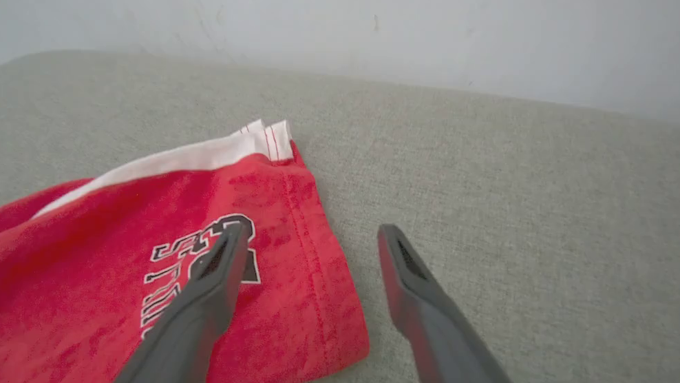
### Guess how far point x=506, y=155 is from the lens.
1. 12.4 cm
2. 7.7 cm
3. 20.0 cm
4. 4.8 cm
3

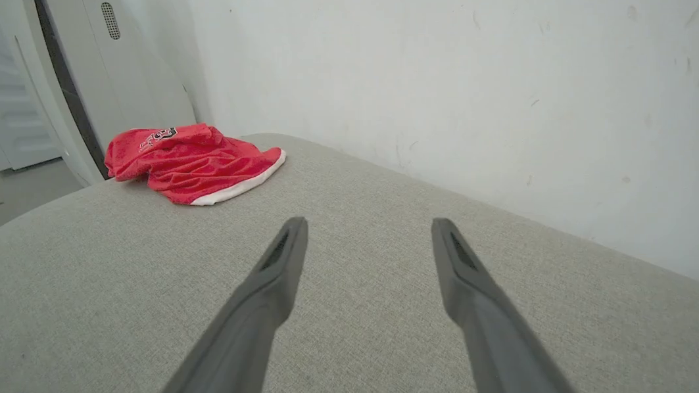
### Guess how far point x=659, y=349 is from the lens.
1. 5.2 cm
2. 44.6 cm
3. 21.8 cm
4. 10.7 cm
3

